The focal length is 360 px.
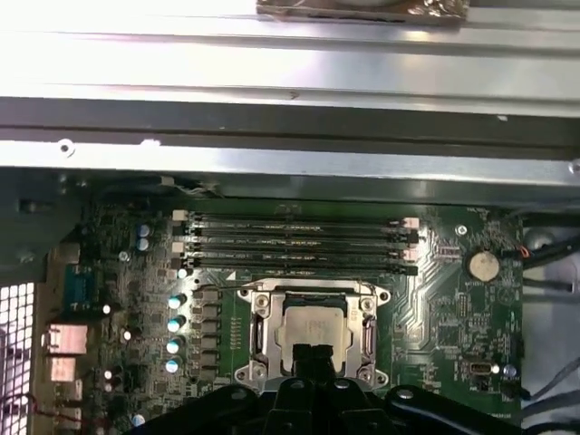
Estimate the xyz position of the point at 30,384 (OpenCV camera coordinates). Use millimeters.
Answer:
(-146, 93, 202)

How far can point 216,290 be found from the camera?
239 mm

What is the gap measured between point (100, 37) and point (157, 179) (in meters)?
0.16

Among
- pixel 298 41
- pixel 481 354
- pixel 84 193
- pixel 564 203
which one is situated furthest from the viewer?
pixel 298 41

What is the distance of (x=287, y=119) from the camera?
95mm

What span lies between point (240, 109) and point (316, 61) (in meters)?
0.20

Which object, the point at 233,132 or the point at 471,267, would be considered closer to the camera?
the point at 233,132

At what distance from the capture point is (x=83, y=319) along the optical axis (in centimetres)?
22.0

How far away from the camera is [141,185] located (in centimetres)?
20.1

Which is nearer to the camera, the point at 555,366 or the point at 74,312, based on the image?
the point at 74,312

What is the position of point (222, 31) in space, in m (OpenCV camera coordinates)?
(-0.050, -0.145, 0.272)

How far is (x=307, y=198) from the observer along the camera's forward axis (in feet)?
0.79

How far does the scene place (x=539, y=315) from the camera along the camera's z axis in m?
0.26

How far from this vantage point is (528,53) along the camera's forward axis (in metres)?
0.27

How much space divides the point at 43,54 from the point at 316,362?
29.6 centimetres

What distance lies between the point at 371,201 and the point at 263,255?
0.261ft

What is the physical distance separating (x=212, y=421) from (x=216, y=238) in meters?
0.15

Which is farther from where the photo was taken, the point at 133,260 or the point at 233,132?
the point at 133,260

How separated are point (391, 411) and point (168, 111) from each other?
0.347 ft

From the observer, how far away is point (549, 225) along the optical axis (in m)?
0.26

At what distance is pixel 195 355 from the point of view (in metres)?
0.24

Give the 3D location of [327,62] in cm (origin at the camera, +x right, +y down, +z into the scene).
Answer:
(3.0, -12.1, 27.2)

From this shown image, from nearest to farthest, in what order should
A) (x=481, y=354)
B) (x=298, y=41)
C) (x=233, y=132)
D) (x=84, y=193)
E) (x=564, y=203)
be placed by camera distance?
(x=233, y=132) → (x=84, y=193) → (x=564, y=203) → (x=481, y=354) → (x=298, y=41)
